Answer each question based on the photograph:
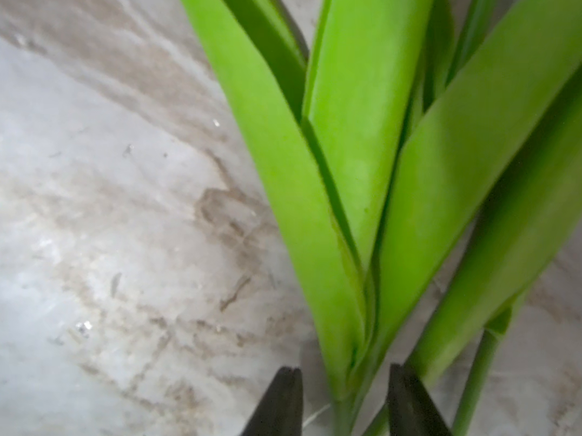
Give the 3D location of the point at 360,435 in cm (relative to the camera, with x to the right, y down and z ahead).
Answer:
(2.2, 6.2, 11.7)

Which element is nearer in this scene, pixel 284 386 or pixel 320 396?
pixel 284 386

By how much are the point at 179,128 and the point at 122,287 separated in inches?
1.51

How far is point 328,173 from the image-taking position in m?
0.068

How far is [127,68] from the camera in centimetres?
8.0

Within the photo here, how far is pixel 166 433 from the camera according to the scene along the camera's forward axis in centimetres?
11.0

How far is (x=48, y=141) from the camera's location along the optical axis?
0.084m

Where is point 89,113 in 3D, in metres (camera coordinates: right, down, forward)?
(-0.041, -0.021, 0.082)

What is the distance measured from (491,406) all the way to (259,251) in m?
0.096

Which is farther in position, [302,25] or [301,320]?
[301,320]

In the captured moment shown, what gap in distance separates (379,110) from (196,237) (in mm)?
54

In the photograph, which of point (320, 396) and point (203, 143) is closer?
point (203, 143)

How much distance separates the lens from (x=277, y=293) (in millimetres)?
100

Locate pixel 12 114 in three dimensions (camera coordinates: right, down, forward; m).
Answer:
(-0.055, -0.020, 0.081)

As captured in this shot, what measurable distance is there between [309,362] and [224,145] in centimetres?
6.2

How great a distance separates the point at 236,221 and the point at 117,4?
1.94 inches

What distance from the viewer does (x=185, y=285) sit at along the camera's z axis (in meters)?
0.097

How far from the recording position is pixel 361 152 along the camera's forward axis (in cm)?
6.5

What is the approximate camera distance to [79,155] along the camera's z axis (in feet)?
0.279

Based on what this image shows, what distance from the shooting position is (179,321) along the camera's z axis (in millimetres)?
100
